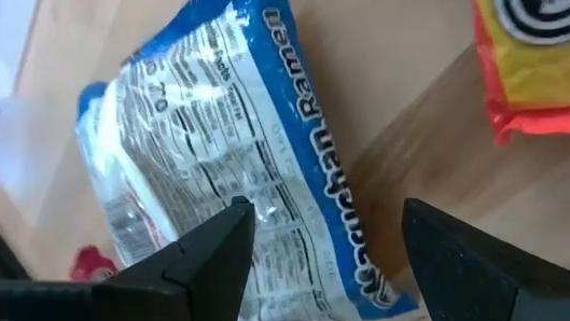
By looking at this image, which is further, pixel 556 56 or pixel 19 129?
pixel 19 129

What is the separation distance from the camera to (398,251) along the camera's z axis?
0.135 meters

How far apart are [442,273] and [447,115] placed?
5.5 cm

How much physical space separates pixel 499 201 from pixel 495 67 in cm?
5.1

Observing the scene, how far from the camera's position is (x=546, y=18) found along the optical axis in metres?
0.072

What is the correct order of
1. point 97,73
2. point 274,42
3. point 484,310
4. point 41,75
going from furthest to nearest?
point 41,75, point 97,73, point 274,42, point 484,310

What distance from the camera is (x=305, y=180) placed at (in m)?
0.113

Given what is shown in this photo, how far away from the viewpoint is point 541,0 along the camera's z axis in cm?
7.1

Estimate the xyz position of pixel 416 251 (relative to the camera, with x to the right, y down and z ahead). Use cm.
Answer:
(3.6, 2.5, 9.4)

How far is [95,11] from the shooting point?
0.183m

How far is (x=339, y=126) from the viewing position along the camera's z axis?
0.134m

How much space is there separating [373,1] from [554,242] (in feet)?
0.324

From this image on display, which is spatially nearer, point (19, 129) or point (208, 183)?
point (208, 183)

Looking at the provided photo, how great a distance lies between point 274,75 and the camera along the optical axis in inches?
4.28

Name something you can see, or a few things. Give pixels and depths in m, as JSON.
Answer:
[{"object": "blue-and-white Maruchan ramen packet", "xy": [225, 162], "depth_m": 0.122}, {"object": "orange-yellow packet", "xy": [564, 43], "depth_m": 0.073}]

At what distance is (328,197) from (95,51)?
0.514 feet

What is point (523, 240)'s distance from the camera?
112 mm

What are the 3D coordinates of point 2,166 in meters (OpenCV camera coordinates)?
(-0.216, 0.004, 0.277)
